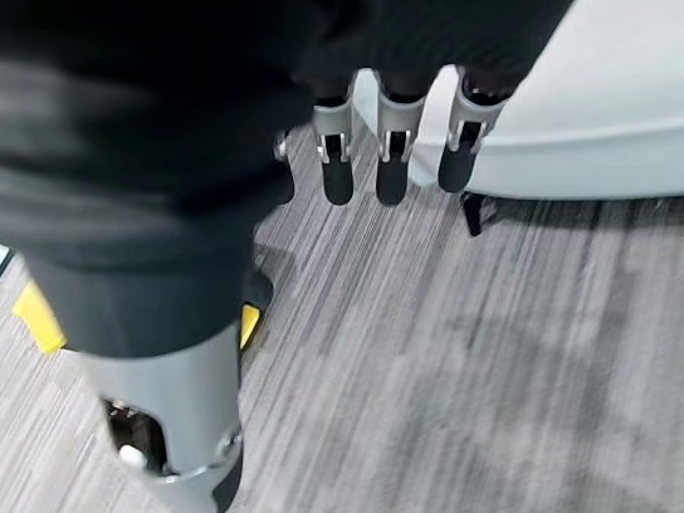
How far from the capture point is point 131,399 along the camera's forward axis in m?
0.059

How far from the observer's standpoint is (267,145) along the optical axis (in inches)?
2.04

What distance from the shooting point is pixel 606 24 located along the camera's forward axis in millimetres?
376

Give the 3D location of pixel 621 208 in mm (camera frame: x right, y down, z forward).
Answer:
(457, -78, 678)

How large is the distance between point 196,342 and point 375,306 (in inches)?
31.08

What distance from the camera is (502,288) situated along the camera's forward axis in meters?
0.717

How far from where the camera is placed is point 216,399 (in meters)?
0.066

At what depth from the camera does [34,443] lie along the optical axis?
4.262 feet

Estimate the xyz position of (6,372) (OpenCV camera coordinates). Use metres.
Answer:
(-1.527, 0.530, 1.684)

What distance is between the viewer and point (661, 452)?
0.505m

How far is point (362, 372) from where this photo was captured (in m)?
0.777

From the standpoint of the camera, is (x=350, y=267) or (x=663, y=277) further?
(x=350, y=267)

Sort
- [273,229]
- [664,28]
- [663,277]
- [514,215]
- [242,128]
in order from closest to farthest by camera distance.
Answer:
[242,128], [664,28], [663,277], [514,215], [273,229]

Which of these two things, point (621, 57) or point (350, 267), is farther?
point (350, 267)

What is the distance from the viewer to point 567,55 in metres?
0.391

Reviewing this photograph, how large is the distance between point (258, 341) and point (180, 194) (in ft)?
3.184

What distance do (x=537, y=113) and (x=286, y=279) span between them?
0.730 metres

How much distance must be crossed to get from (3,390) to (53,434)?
0.629 metres

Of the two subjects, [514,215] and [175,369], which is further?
[514,215]

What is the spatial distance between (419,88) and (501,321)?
638 millimetres

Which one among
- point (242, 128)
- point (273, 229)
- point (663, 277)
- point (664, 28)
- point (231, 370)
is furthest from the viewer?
point (273, 229)

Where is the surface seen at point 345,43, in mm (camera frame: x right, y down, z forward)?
(0, -30, 57)

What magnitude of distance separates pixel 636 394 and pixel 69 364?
1.692 m
